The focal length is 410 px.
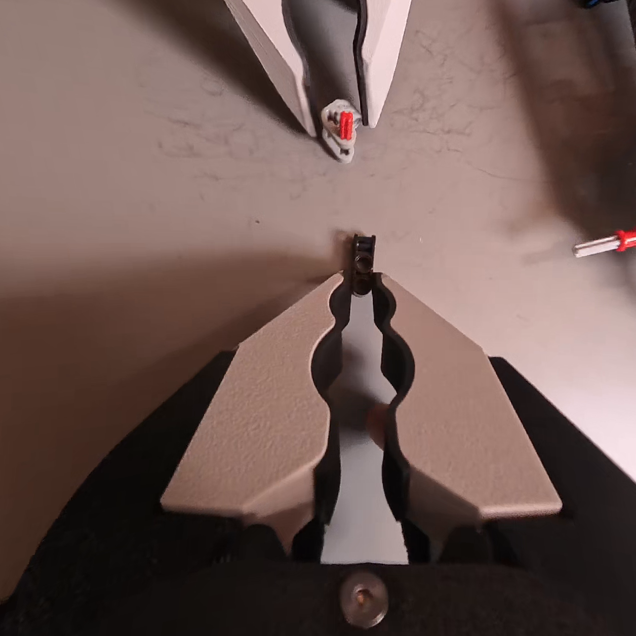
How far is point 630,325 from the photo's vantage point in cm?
15.1

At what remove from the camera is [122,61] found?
162 mm

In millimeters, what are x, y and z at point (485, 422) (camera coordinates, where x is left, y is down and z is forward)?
(-33, 20, 75)

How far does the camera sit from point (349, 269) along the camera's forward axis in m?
0.156

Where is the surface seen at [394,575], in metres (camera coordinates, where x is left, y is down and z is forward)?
(-0.010, 0.033, 0.051)

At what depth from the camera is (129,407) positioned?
0.154 m

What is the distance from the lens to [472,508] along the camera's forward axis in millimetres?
61

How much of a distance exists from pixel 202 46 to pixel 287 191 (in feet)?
0.213

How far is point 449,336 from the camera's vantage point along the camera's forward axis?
9.7 centimetres

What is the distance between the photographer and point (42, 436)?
154 mm

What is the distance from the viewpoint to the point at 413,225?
15.6 centimetres

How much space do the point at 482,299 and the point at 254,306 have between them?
0.088 m

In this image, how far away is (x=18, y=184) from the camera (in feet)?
0.525

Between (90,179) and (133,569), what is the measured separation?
5.64 inches

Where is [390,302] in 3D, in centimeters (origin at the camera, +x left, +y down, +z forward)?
(-2.2, -0.4, 11.4)

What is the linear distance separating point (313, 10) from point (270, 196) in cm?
7.8
